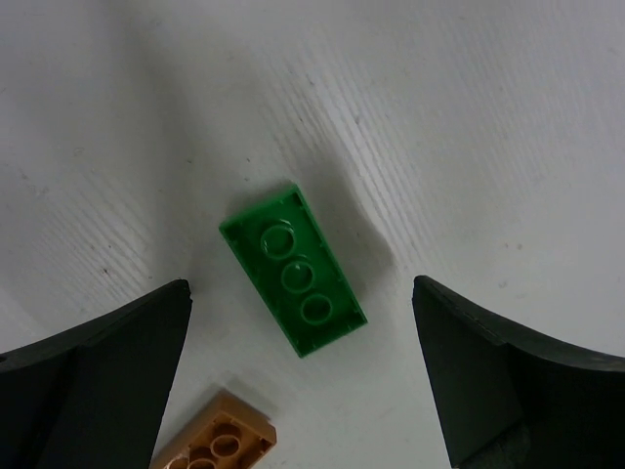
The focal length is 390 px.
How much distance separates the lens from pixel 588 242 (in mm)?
179

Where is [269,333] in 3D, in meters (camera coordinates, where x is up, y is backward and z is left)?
(-0.041, -0.166, 0.019)

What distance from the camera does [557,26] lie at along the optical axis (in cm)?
14.6

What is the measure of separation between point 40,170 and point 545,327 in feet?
0.749

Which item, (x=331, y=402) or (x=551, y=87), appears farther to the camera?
(x=331, y=402)

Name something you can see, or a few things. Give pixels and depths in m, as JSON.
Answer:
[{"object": "brown-orange lego", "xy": [215, 445], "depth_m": 0.168}, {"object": "flat green lego", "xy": [293, 269], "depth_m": 0.149}]

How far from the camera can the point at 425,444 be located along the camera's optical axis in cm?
20.1

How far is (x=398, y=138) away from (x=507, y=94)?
0.154 ft

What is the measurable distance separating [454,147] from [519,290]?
0.257 feet

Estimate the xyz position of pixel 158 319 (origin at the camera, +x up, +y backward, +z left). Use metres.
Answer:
(-0.025, -0.119, 0.048)

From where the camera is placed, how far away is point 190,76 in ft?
0.429

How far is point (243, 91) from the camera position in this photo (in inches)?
5.32

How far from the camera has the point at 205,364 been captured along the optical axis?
16.6 cm

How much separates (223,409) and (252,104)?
0.124 metres

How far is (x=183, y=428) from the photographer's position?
173mm

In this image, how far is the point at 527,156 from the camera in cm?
16.0

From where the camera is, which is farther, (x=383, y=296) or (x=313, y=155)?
(x=383, y=296)

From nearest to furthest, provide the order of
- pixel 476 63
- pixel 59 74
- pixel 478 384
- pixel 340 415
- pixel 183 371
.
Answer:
pixel 478 384 → pixel 59 74 → pixel 476 63 → pixel 183 371 → pixel 340 415
